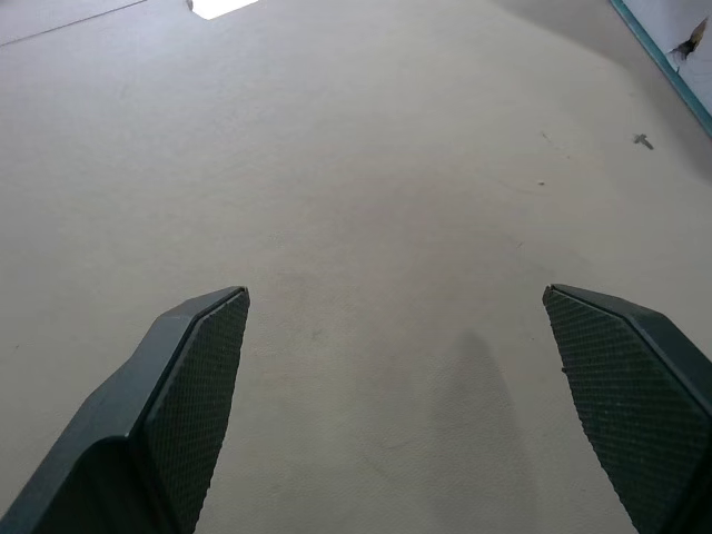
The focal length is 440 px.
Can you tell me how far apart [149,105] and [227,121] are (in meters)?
0.034

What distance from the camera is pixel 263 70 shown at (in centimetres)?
18.7

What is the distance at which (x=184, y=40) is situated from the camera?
0.197 meters

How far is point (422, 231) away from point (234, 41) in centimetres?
12.9

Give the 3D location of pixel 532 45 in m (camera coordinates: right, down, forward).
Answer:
(0.083, -0.105, 0.205)

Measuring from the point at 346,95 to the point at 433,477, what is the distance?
146 mm

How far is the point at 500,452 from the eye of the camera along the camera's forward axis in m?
0.111

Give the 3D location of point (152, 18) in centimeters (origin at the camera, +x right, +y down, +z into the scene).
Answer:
(-9.6, -11.9, 20.5)

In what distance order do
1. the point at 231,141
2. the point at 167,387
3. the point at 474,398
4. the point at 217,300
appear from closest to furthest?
the point at 167,387
the point at 217,300
the point at 474,398
the point at 231,141

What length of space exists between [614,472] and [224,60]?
0.654 feet

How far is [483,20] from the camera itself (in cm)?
21.2

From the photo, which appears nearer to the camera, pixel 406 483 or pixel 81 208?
pixel 406 483

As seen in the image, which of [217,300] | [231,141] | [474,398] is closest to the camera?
[217,300]

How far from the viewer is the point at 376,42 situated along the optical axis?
0.653 feet

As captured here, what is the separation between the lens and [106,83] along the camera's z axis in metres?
0.183

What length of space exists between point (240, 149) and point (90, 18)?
0.118 meters

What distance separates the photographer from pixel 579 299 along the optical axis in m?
0.087

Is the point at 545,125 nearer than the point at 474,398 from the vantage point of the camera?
No

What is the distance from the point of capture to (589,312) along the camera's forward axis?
8.2 centimetres

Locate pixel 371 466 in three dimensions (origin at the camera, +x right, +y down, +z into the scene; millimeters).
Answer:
(4, 50, 110)

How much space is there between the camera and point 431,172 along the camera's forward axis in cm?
16.3

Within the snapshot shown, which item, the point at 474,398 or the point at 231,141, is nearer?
the point at 474,398

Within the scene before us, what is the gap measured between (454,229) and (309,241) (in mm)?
49
